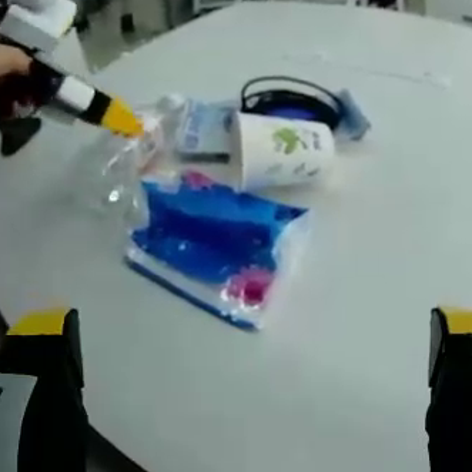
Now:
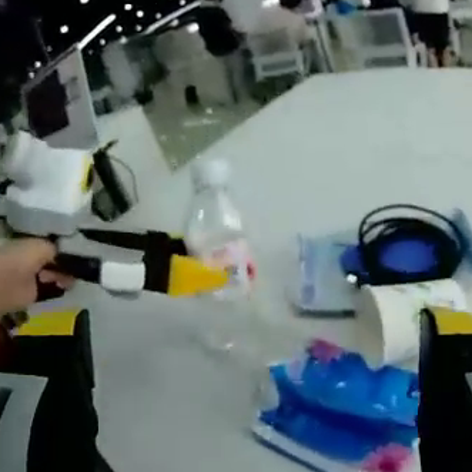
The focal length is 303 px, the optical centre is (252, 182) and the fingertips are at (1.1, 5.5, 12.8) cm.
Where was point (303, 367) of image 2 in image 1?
[176, 190]
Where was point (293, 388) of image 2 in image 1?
[163, 201]
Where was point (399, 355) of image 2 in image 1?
[261, 179]
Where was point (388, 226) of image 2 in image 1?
[272, 94]
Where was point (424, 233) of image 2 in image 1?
[308, 104]
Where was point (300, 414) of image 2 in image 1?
[169, 235]
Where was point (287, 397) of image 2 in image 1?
[158, 215]
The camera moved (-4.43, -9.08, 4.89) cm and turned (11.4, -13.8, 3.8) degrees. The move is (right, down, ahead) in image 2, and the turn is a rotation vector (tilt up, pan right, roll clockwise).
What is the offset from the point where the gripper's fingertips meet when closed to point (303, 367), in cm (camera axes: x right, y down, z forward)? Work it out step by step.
In image 1: (176, 190)
Lens distortion: too large to triangulate
Estimated depth: about 21.4 cm
Right of the camera: about 4.2 cm
Down from the camera: about 15.3 cm
From the fingertips = (right, down, depth) - fingertips = (4.2, 15.3, 21.4) - (1.1, 5.5, 12.8) = (3.1, 9.8, 8.6) cm
Is that point where the fingertips would close? no
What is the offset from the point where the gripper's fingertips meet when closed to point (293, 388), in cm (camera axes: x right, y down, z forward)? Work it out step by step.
In image 1: (163, 201)
Lens distortion: too large to triangulate
Estimated depth: about 18.8 cm
Right of the camera: about 3.0 cm
Down from the camera: about 15.6 cm
From the fingertips = (right, down, depth) - fingertips = (3.0, 15.6, 18.8) - (1.1, 5.5, 12.8) = (1.9, 10.1, 6.0) cm
Is that point where the fingertips would close? no
